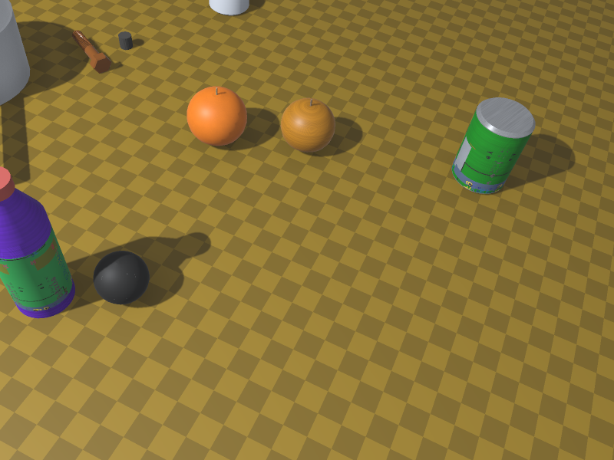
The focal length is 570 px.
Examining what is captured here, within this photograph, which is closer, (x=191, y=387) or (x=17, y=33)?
(x=191, y=387)

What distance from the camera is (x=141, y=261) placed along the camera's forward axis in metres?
0.599

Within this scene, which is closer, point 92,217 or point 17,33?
point 92,217

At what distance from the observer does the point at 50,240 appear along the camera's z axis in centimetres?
53.4

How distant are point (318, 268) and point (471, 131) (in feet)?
0.867

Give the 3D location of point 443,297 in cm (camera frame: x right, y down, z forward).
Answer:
(15.9, 7.9, 66.3)

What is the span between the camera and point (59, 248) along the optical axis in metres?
0.563

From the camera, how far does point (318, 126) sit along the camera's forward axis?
73.9cm

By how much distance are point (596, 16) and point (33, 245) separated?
1081mm

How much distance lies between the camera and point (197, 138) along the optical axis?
29.85 inches

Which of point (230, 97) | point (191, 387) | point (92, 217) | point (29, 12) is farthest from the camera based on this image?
point (29, 12)

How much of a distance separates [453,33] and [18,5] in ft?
2.402

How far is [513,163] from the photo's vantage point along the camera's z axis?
2.416ft

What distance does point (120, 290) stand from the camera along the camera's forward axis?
0.578m

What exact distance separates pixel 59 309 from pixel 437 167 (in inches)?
20.15

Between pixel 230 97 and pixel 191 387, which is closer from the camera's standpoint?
pixel 191 387

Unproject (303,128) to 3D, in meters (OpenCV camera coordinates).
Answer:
(-0.004, -0.131, 0.737)

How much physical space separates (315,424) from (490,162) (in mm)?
391

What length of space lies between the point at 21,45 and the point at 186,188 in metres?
0.324

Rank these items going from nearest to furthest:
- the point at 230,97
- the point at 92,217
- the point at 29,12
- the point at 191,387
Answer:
the point at 191,387
the point at 92,217
the point at 230,97
the point at 29,12

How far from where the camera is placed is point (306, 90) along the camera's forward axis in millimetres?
870

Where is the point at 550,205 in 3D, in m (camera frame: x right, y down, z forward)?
(0.329, -0.034, 0.774)

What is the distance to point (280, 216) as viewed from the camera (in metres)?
0.713
